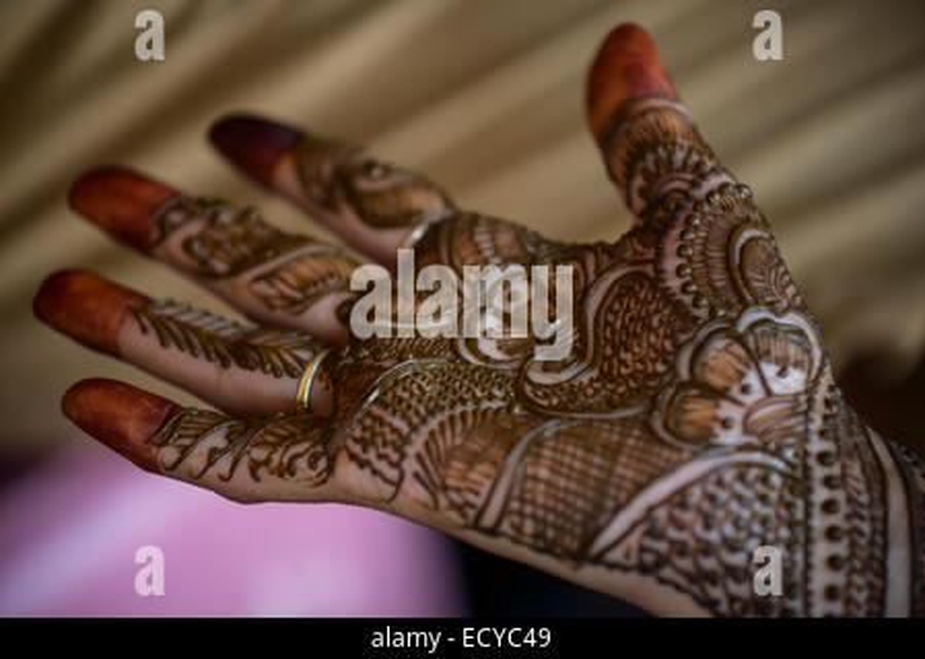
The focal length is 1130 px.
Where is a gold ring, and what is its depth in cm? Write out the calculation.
Position in the image: (310, 379)
Edge pixels: (299, 406), (326, 349)
Span in the image = √((326 − 299)² + (406 − 349)²) = 63 px
True span ≈ 1.7 cm
Distance from the camera = focal length × true span ÷ span in the image = 1130 × 1.7 ÷ 63 = 30.5 cm
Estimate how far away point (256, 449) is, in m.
0.284
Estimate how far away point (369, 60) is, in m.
0.381
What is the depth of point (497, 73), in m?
0.377
